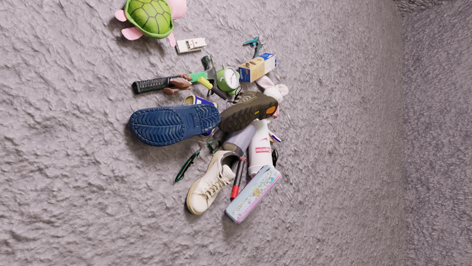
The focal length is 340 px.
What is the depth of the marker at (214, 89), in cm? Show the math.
Edges: (198, 78), (227, 98)
Physical span parallel to the image plane ≈ 11.3 cm
Span in the image = √((227 − 198)² + (98 − 78)²) = 35 px
Distance from the camera = focal length × physical span / span in the image = 340 × 11.3 / 35 = 109.8 cm
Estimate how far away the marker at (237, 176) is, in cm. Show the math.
Edges: (242, 157), (232, 200)
Physical span parallel to the image plane ≈ 15.2 cm
Span in the image = √((242 − 232)² + (200 − 157)²) = 44 px
Distance from the camera = focal length × physical span / span in the image = 340 × 15.2 / 44 = 117.5 cm
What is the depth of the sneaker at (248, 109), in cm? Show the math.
Edges: (217, 127), (277, 101)
Physical span parallel to the image plane ≈ 21.6 cm
Span in the image = √((277 − 217)² + (127 − 101)²) = 65 px
Distance from the camera = focal length × physical span / span in the image = 340 × 21.6 / 65 = 113.0 cm
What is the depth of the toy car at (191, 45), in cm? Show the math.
Edges: (176, 47), (206, 43)
Physical span parallel to the image plane ≈ 9.6 cm
Span in the image = √((206 − 176)² + (47 − 43)²) = 30 px
Distance from the camera = focal length × physical span / span in the image = 340 × 9.6 / 30 = 108.8 cm
